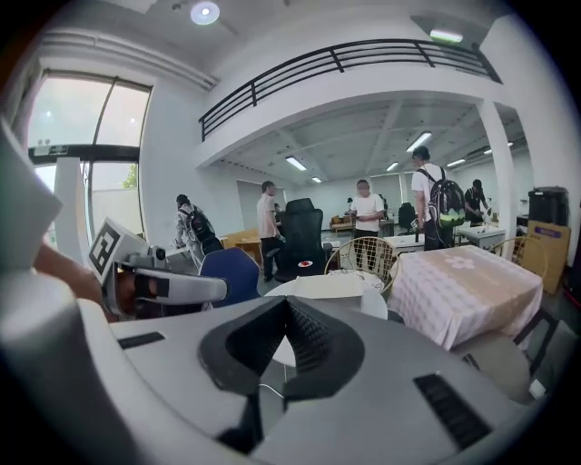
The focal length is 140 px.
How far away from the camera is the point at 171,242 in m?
1.998

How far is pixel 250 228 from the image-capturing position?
4190 mm

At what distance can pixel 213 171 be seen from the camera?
9.792ft

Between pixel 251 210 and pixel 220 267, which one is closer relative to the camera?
pixel 220 267

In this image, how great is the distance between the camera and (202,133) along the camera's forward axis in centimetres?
255.4

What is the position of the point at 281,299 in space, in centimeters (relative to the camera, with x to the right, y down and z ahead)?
(-0.6, 5.6, 10.3)

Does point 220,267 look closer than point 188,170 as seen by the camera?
Yes

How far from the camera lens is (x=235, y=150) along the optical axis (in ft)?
9.242

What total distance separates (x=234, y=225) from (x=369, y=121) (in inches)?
155.14

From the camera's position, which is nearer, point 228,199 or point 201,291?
point 201,291

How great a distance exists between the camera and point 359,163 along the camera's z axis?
460.3 cm

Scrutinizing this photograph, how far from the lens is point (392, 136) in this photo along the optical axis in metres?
2.543

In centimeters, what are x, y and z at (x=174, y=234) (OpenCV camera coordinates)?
(-211.4, 9.1, 210.3)

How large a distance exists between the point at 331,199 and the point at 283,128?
396.0 cm

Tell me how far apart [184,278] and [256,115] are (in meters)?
2.494

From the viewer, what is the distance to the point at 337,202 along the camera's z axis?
5495 mm

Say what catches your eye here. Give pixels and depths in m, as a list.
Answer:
- box (327,286): 0.459 m

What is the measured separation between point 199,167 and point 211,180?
42.8 cm
